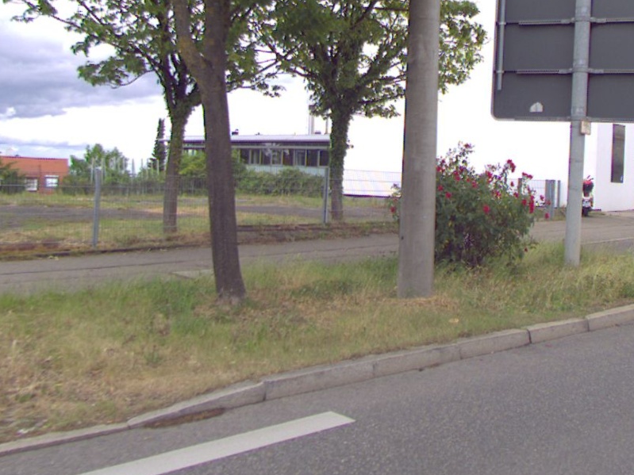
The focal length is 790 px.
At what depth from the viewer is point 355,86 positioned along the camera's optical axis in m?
17.1

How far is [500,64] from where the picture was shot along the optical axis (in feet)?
39.6

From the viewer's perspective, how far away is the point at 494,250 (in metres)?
10.4

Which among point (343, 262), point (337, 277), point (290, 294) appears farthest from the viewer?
point (343, 262)

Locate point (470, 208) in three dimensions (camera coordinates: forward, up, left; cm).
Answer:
(984, 35, -195)

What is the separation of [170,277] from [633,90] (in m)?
7.27

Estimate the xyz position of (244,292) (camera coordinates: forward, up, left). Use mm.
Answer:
(7700, -501, 690)

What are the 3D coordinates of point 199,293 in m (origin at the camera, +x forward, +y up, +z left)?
(8.21, -0.54, 1.20)

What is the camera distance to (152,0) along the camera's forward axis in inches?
465

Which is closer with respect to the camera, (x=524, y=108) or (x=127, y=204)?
(x=524, y=108)

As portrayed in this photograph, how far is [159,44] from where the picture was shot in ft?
40.6

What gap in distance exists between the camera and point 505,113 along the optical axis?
12179 mm

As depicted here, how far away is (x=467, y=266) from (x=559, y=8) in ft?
14.5

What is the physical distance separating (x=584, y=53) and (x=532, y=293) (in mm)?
4356

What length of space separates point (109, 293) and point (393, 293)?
2891mm

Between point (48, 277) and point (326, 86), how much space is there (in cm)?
1022

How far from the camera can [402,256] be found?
8375mm

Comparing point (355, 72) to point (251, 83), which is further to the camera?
point (355, 72)

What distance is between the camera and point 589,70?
11.4 m

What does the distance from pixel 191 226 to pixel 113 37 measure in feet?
14.1

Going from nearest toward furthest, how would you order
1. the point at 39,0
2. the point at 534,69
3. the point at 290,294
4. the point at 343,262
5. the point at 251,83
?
the point at 290,294 → the point at 343,262 → the point at 534,69 → the point at 39,0 → the point at 251,83

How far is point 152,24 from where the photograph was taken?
12.6 metres

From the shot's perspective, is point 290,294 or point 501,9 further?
point 501,9
